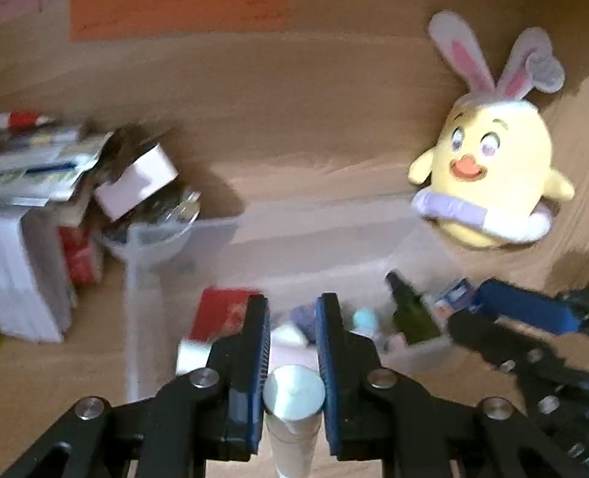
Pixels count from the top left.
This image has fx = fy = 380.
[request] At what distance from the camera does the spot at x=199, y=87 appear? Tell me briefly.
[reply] Around 344 mm.
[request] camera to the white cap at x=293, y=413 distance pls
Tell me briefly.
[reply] Estimated at 81 mm.
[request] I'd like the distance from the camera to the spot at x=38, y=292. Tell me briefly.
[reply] 236 mm or so.
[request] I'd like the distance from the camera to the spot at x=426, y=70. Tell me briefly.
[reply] Close to 400 mm.
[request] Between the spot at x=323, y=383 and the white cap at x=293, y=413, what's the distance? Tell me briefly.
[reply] Roughly 11 mm.
